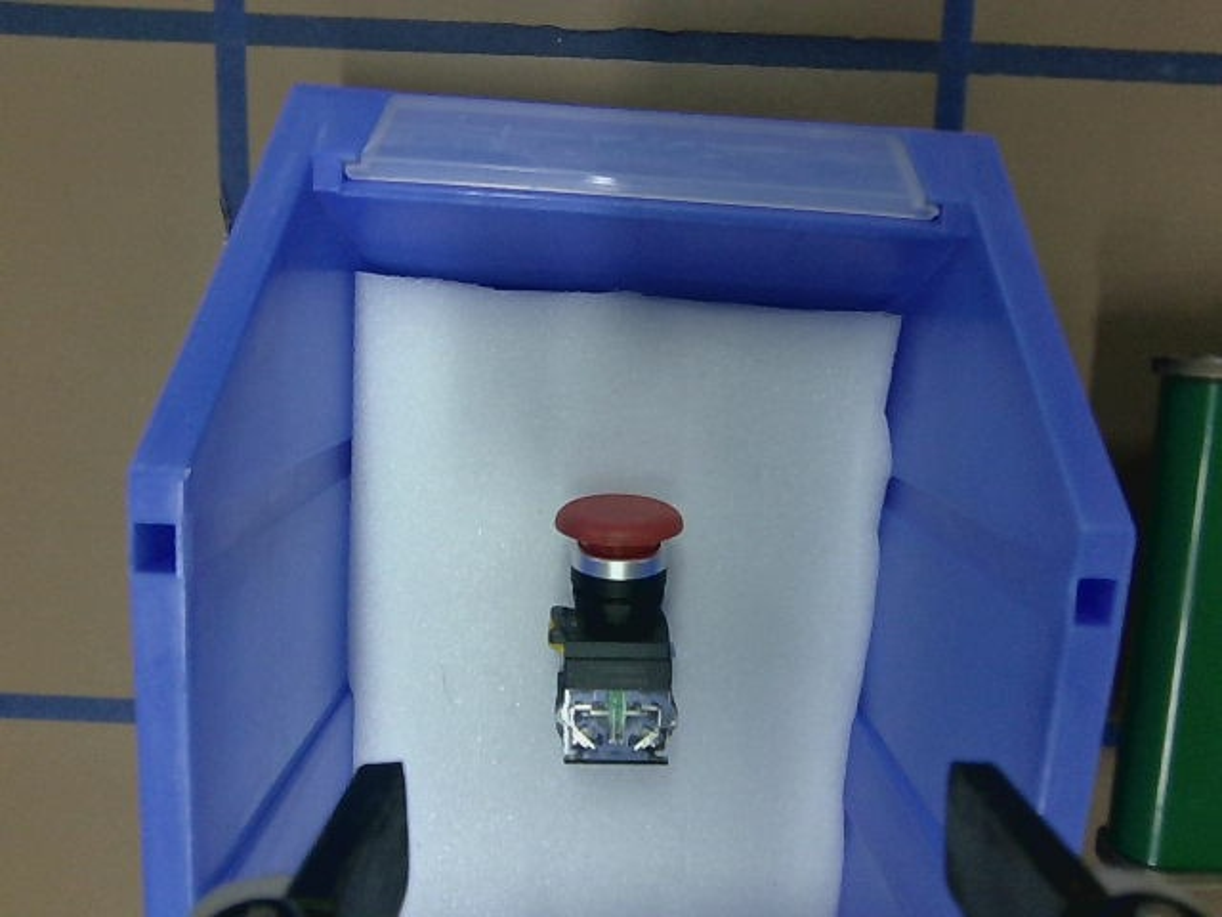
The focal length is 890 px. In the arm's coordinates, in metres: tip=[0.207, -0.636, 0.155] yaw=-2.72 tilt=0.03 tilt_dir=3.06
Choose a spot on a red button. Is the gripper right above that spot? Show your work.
Red button: pixel (617, 526)
Where the gripper would land: (651, 612)
Gap right in the picture ≈ -0.010 m
Gap up in the picture ≈ 0.027 m
Picture right, in the arm's axes = (cos(yaw), sin(yaw)) = (cos(-2.72), sin(-2.72)) = (-0.912, -0.409)
Picture up, in the arm's axes = (-sin(yaw), cos(yaw)) = (0.409, -0.912)
Move = gap right × picture right + gap up × picture up = -0.010 × (-0.912, -0.409) + 0.027 × (0.409, -0.912) = (0.020, -0.021) m
Goal = tip + move = (0.207, -0.636) + (0.020, -0.021) = (0.227, -0.657) m
Distance to move = √(0.020² + (-0.021)²) = 0.029 m
Lined up (within 0.02 m)? 0.029 ≥ 0.02, so no
